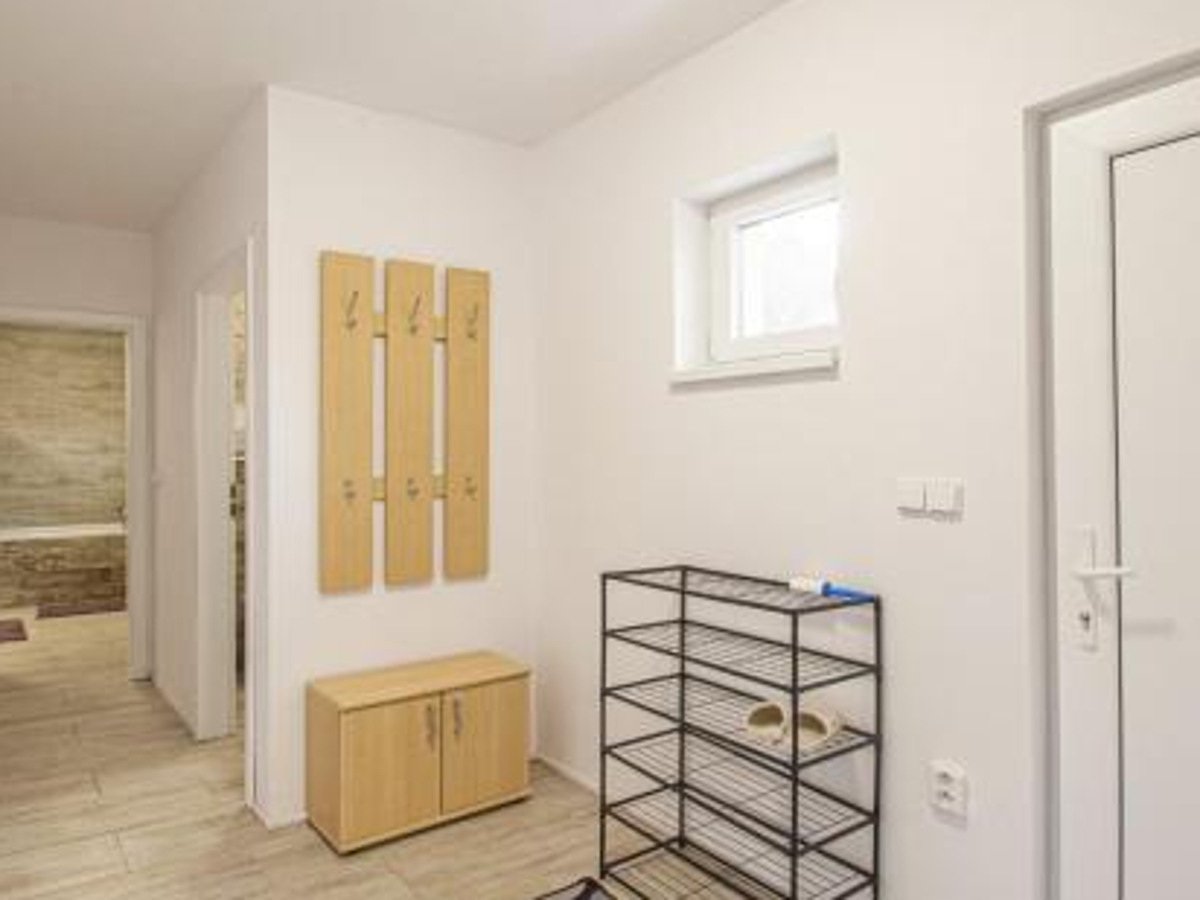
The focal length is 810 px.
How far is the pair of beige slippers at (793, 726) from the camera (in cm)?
216.5
